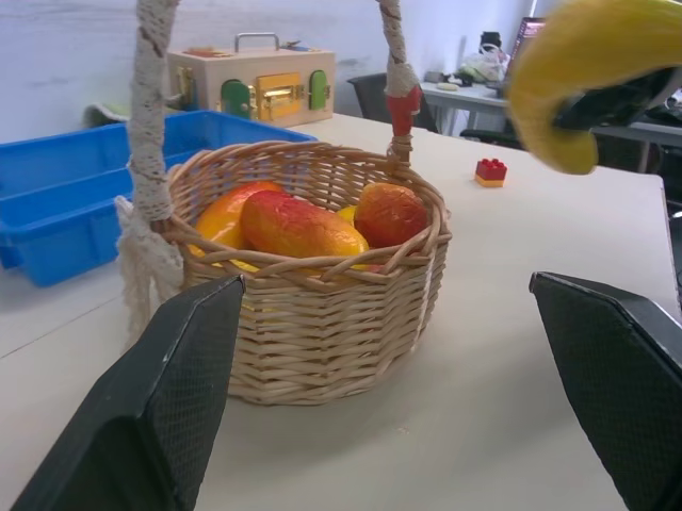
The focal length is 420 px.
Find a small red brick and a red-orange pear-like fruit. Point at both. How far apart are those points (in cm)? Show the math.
Small red brick: pixel (490, 171), depth ≈ 59.8 cm
Red-orange pear-like fruit: pixel (389, 214), depth ≈ 28.4 cm
Offset in the image plane ≈ 20.4 cm
Depth offset = 59.8 − 28.4 = 31.4 cm
Straight-line distance = √(offset in the image plane² + depth offset²) = √(20.4² + 31.4²) = 37.4 cm
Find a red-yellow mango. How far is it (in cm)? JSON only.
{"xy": [302, 225], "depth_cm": 25.7}
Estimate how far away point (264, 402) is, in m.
0.248
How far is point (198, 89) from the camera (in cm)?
69.2
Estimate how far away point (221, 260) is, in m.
0.199
